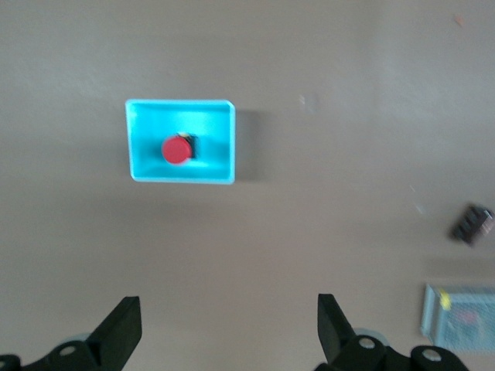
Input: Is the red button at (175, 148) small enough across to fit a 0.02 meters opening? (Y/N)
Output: N.
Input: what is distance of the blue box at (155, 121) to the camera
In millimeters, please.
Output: 467 millimeters.
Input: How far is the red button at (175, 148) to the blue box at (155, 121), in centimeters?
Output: 10.1 centimeters.
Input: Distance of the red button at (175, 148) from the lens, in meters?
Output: 0.395 meters.
